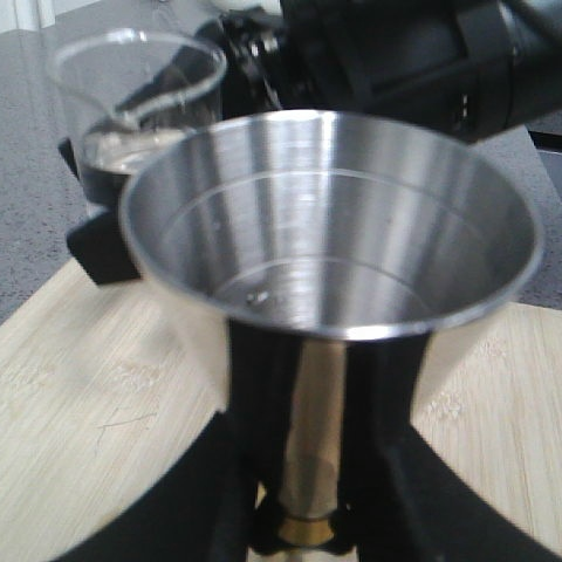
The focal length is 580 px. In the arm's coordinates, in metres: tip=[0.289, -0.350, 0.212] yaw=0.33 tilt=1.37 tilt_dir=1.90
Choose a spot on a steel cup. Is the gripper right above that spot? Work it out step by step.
Steel cup: at (331, 221)
Where the gripper would land: (307, 421)
Gap right in the image ≈ 0.002 m
Gap up in the image ≈ -0.002 m
Image right, in the arm's axes = (cos(yaw), sin(yaw)) = (cos(0.33), sin(0.33)) = (0.946, 0.324)
Image up, in the arm's axes = (-sin(yaw), cos(yaw)) = (-0.324, 0.946)
Move = gap right × image right + gap up × image up = 0.002 × (0.946, 0.324) + (-0.002) × (-0.324, 0.946) = (0.003, -0.001) m
New position = tip + move = (0.289, -0.350) + (0.003, -0.001) = (0.292, -0.351) m
Length of the move = √(0.003² + (-0.001)²) = 0.003 m
Lined up (within 0.02 m)? 0.003 < 0.02, so yes
